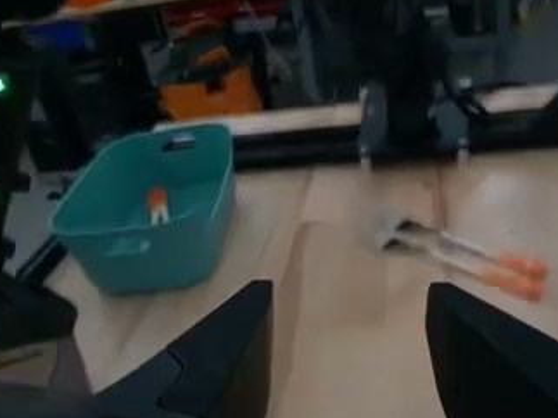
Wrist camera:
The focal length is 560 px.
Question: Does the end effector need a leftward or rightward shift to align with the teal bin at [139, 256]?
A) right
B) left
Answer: B

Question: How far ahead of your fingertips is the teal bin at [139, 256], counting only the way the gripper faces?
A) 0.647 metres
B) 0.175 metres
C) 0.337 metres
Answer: C

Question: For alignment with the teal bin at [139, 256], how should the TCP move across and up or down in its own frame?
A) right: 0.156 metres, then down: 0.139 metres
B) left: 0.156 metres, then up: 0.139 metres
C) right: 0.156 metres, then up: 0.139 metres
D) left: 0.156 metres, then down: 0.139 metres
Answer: D

